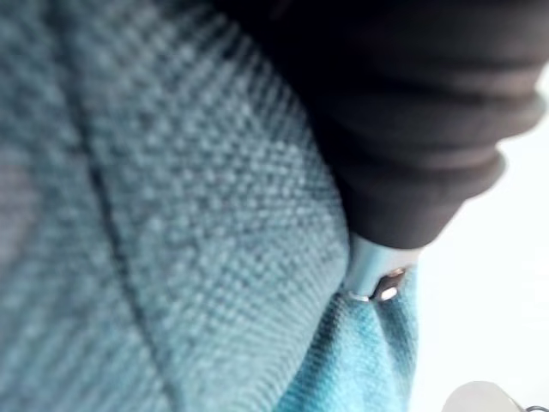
Looking at this photo, what's the depth of the blue weave at (x=171, y=214), in cm? 4.3 centimetres.
Looking at this photo, what's the depth of the surface at (x=202, y=244), in cm? 4.7 centimetres.
Looking at this photo, what's the depth of the surface at (x=142, y=194), in cm? 4.0 centimetres.
